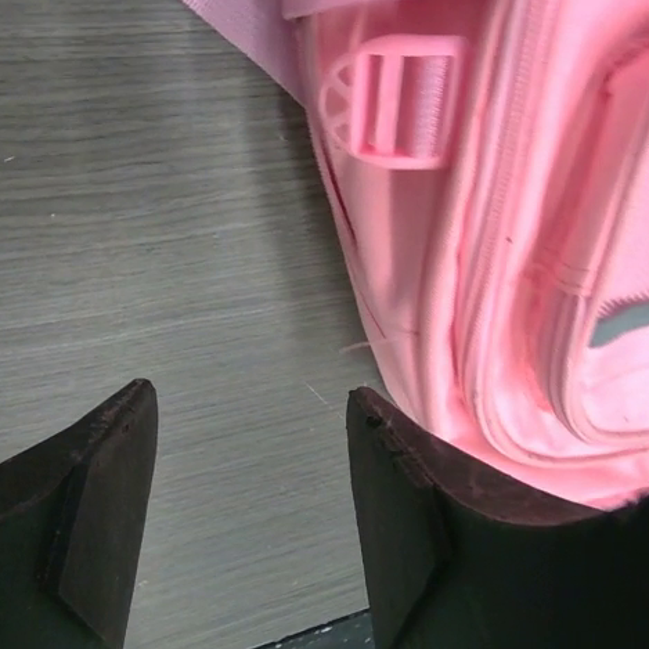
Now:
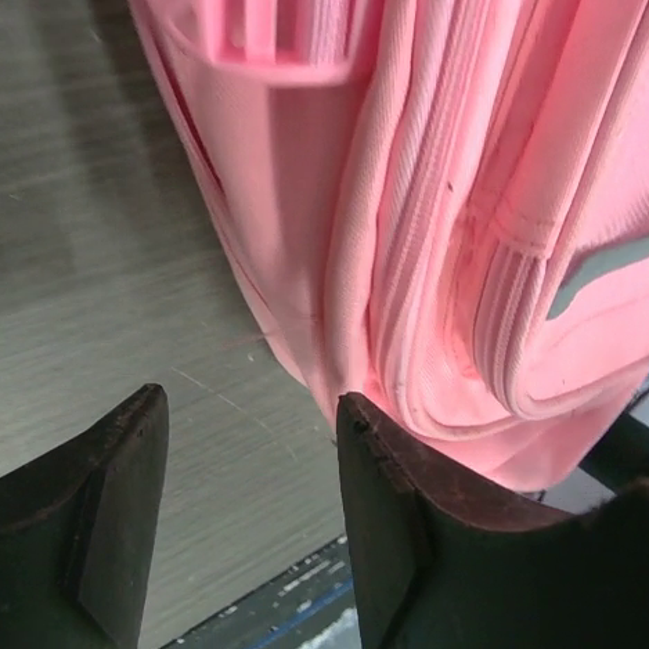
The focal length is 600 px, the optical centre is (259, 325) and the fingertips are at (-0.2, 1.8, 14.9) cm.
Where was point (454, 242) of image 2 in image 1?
[523, 288]
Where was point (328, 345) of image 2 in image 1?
[422, 355]
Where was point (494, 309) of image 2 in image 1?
[549, 337]
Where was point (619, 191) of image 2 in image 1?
out of view
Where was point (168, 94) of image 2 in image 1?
[325, 174]
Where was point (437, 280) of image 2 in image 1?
[508, 314]
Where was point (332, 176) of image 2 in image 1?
[430, 230]
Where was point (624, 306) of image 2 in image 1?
out of view
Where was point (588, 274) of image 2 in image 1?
[633, 320]
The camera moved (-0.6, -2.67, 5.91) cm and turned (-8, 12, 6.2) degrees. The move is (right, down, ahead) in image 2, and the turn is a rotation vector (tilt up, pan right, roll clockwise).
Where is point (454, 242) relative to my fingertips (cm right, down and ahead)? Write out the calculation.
In image 1: (523, 288)
Lens distortion: small
Corrected for the turn = (523, 288) rotated by (8, -12, -6.2) degrees = (378, 187)
Parallax in x = 378 - 454 = -76 px
Pixels from centre = 378 - 259 = 119 px
Depth = (focal length * move right - pixels from centre * move ahead) / parallax = (600 * (-0.6) - 119 * 5.91) / (-76) = (-360 - 703.29) / (-76) = -1063.29 / (-76) = 14.0 cm
Right of the camera = (x - centre x) * depth / focal length = (454 - 259) * 14.0 / 600 = 4.5 cm
Down from the camera = (y - centre y) * depth / focal length = (242 - 325) * 14.0 / 600 = -1.9 cm
Offset = (right, down, depth) - fingertips = (4.5, -1.9, 14.0) - (-0.2, 1.8, 14.9) = (4.7, -3.7, -0.9) cm
Between the fingers? no
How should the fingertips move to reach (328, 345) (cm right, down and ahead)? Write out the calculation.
In image 1: (422, 355)
Lens distortion: small
Corrected for the turn = (422, 355) rotated by (8, -12, -6.2) degrees = (291, 261)
Parallax in y = 261 - 345 = -84 px
Pixels from centre = 261 - 325 = -64 px
Depth = (focal length * move down - pixels from centre * move ahead) / parallax = (600 * (-2.67) - (-64) * 5.91) / (-84) = (-1602 - (-378.24)) / (-84) = -1223.76 / (-84) = 14.6 cm
Right of the camera = (x - centre x) * depth / focal length = (328 - 259) * 14.6 / 600 = 1.7 cm
Down from the camera = (y - centre y) * depth / focal length = (345 - 325) * 14.6 / 600 = 0.5 cm
Offset = (right, down, depth) - fingertips = (1.7, 0.5, 14.6) - (-0.2, 1.8, 14.9) = (1.9, -1.3, -0.3) cm
Between the fingers? maybe
